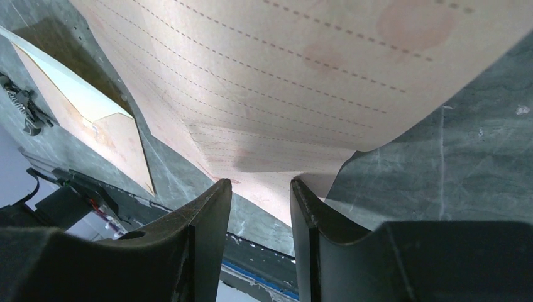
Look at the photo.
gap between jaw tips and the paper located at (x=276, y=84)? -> roughly 6.9 centimetres
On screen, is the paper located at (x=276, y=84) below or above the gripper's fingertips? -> above
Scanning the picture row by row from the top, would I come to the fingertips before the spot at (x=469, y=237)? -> yes
